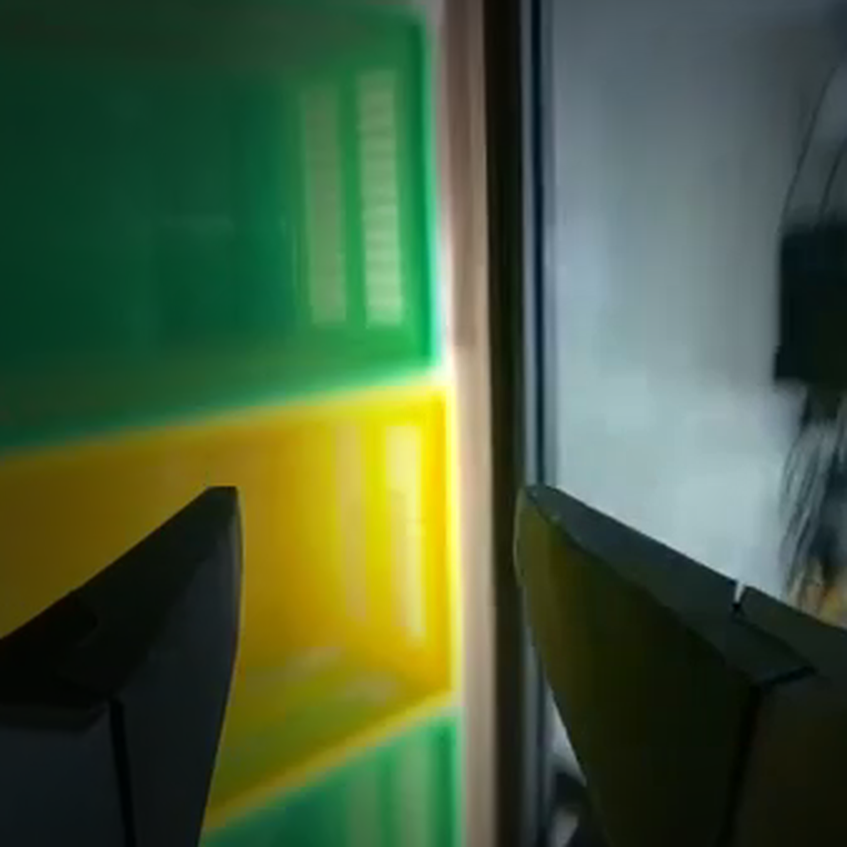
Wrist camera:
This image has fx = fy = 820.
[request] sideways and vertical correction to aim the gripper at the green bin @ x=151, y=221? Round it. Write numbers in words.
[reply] Left six centimetres and up two centimetres
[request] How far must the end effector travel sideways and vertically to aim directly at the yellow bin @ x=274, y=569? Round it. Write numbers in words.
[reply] Left three centimetres and down eleven centimetres
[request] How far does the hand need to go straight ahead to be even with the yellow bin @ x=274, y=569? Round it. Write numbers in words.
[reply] Sixteen centimetres
